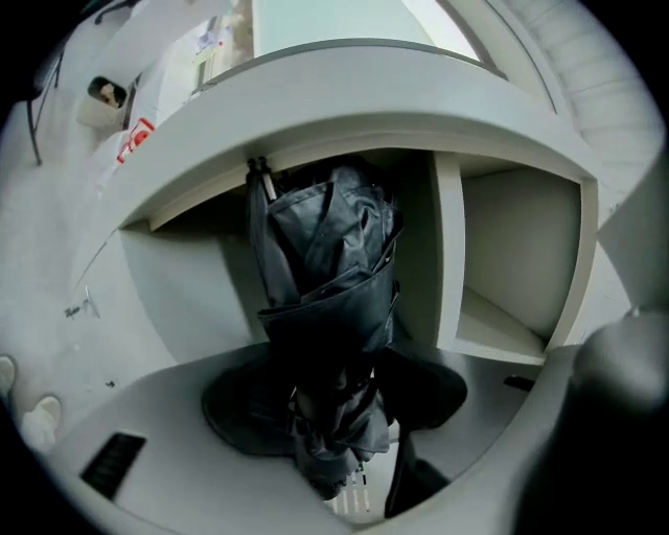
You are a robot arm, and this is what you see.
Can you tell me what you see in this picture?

A dark folded umbrella is held in front of a white unit with open compartments, with a pale floor and someone's light-coloured shoes off to the left.

Between the point at (295, 219) and the folded dark grey umbrella at (327, 274), how far is it (m)? Format: JSON

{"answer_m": 0.026}

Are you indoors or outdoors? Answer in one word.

Indoors

Which is closer to where the photo was taken from, the point at (453, 293) or the point at (295, 219)? Format: JSON

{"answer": "point at (295, 219)"}

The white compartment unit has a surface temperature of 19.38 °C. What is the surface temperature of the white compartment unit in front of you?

19.38 °C

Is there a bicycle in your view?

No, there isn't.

